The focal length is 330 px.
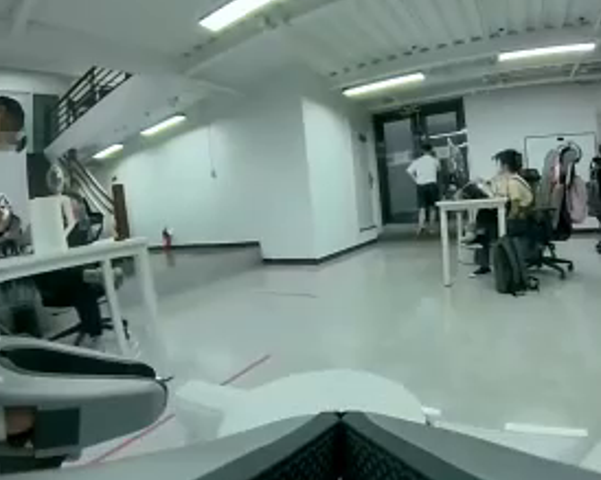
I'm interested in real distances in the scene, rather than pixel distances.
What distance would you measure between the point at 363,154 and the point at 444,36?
233.7 cm

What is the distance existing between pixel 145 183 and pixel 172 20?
3905mm

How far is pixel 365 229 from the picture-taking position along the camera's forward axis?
5.553 m

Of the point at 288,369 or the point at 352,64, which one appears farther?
the point at 352,64

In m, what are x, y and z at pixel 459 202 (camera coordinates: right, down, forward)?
(1.298, -0.320, 2.538)

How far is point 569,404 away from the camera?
3.139 feet

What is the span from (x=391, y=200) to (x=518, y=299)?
3.542 meters

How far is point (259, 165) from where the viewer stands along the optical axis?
4.834 m

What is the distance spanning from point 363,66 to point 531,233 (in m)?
3.381

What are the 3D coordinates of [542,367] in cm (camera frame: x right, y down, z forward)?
(111.6, 59.3, 124.2)

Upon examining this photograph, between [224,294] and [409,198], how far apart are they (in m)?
3.453

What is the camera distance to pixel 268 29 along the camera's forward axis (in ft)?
9.428

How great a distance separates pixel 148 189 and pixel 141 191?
24.5 centimetres

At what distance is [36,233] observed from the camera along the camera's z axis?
1.257 meters

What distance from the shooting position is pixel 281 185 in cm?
467.3

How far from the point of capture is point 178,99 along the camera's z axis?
5.209 metres

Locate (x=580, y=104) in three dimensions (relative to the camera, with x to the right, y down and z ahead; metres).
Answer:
(4.154, -2.152, 3.835)

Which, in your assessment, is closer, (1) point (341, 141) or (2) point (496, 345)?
(2) point (496, 345)

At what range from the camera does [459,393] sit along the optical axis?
3.995 feet

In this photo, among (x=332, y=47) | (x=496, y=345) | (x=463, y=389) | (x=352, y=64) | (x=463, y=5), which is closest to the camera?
(x=463, y=389)

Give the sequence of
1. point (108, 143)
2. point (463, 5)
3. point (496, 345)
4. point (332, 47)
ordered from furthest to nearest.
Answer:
point (108, 143), point (332, 47), point (463, 5), point (496, 345)

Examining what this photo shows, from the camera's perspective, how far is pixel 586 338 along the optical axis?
4.465 feet

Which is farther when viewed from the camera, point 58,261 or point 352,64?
point 352,64
